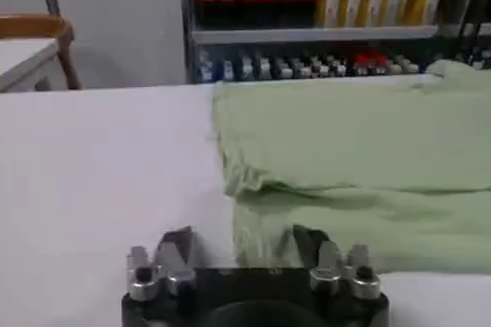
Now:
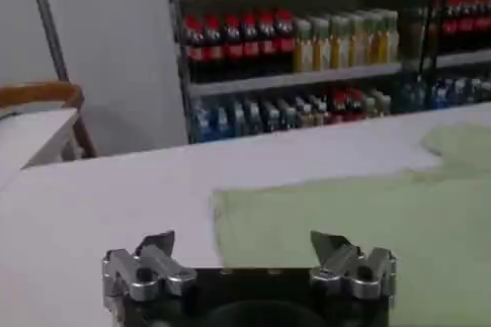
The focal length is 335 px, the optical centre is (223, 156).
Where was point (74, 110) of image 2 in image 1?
[54, 40]
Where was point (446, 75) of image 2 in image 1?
[486, 47]
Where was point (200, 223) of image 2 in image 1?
[188, 183]
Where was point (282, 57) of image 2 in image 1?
[303, 6]
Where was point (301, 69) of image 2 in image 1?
[323, 23]
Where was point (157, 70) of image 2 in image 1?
[160, 14]
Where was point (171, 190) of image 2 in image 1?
[153, 136]
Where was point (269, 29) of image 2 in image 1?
out of view
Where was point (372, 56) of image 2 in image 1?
[405, 15]
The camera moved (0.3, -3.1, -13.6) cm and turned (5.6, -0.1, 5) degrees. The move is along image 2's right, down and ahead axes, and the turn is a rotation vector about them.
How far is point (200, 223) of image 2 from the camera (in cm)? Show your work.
In image 1: (188, 183)
Lens distortion: small
With the camera's turn undone = (188, 183) rotated by (-5.6, 0.1, -5) degrees = (192, 219)
Parallax in x = 192 - 200 = -8 px, too small to triangulate
Depth ≈ 41.7 cm
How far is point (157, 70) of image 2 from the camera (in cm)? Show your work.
In image 1: (160, 14)
Lens distortion: small
With the camera's turn undone = (160, 14) rotated by (-5.6, 0.1, -5) degrees = (152, 57)
Parallax in y = 57 - 70 = -13 px
Pixels from centre = 57 - 156 = -99 px
Depth = (focal length · move down - pixels from centre · move ahead) / parallax = (335 · (-3.1) - (-99) · (-13.6)) / (-13) = (-1038.5 - 1346.4) / (-13) = -2384.9 / (-13) = 183.5 cm
